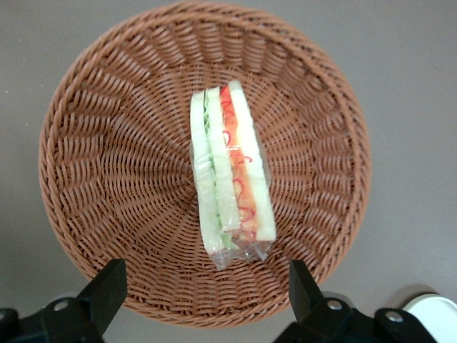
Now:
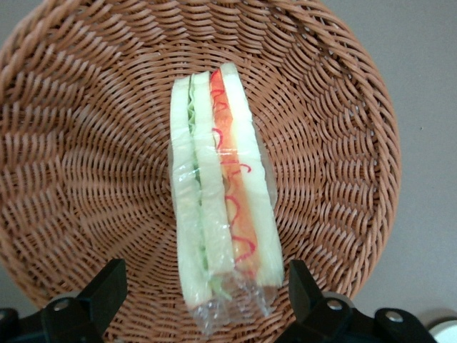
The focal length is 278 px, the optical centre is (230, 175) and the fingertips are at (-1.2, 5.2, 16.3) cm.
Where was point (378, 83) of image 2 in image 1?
[350, 94]
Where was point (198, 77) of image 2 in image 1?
[210, 91]
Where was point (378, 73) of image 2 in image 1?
[350, 87]
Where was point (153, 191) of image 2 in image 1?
[174, 182]
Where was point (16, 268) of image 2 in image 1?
[69, 241]
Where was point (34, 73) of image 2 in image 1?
[87, 90]
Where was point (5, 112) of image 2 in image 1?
[65, 120]
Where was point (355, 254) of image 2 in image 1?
[337, 231]
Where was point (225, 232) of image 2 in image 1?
[234, 201]
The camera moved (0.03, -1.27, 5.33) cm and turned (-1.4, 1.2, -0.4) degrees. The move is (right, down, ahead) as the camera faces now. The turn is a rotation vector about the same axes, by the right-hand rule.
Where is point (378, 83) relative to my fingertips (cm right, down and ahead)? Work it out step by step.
Match in image 1: (350, 94)
Lens distortion: small
With the camera's turn undone = (350, 94) rotated by (1.4, -1.2, 0.4) degrees = (345, 88)
Shift in x = 345 − 378 = -33 px
Pixels from centre = 345 − 230 = 115 px
Depth = (focal length × move right − pixels from centre × move ahead) ÷ shift = (278 × 0.03 − 115 × 5.33) ÷ (-33) = (8.34 − 612.95) ÷ (-33) = -604.61 ÷ (-33) = 18.3 cm
Right of the camera ≈ 9.9 cm
Down from the camera ≈ -6.1 cm
From the fingertips = (right, down, depth) − fingertips = (9.9, -6.1, 18.3) − (-1.2, 5.2, 16.3) = (11.1, -11.3, 2.0) cm
Is that point where the fingertips would close? no
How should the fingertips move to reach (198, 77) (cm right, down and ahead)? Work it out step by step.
Match in image 1: (210, 91)
Lens distortion: small
With the camera's turn undone = (210, 91) rotated by (1.4, -1.2, 0.4) degrees = (205, 83)
Shift in x = 205 − 198 = 7 px, too small to triangulate
Depth ≈ 19.0 cm
Right of the camera = (x − centre x) × depth ÷ focal length = (198 − 230) × 19.0 ÷ 278 = -2.2 cm
Down from the camera = (y − centre y) × depth ÷ focal length = (77 − 175) × 19.0 ÷ 278 = -6.7 cm
From the fingertips = (right, down, depth) − fingertips = (-2.2, -6.7, 19.0) − (-1.2, 5.2, 16.3) = (-1.0, -11.9, 2.7) cm
Is that point where the fingertips would close? no
